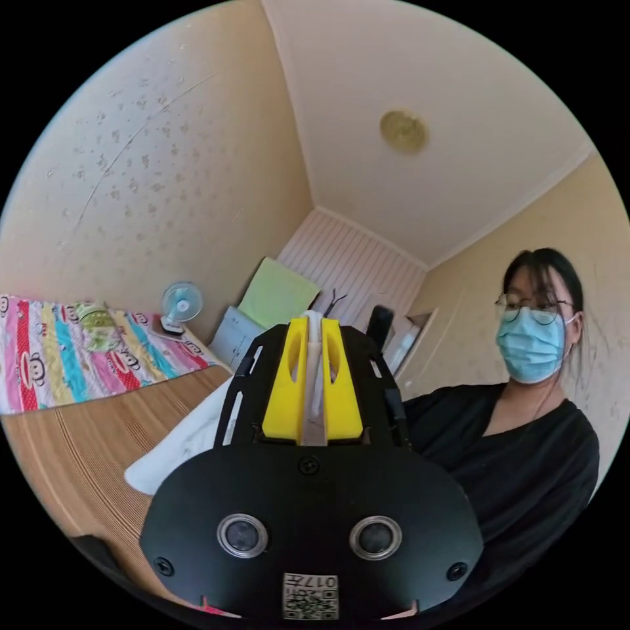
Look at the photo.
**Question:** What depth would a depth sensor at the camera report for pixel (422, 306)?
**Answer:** approximately 2.11 meters

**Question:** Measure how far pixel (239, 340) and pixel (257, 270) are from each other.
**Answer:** approximately 0.93 meters

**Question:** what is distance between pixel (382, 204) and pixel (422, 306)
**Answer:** approximately 1.34 meters

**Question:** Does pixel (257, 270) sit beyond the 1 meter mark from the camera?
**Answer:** yep

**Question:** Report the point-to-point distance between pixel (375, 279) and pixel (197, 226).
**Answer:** approximately 2.24 meters

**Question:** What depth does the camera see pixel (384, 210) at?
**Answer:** approximately 1.97 meters

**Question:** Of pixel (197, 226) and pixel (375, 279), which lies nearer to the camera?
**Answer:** pixel (197, 226)

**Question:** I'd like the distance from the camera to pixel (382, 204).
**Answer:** approximately 1.87 meters

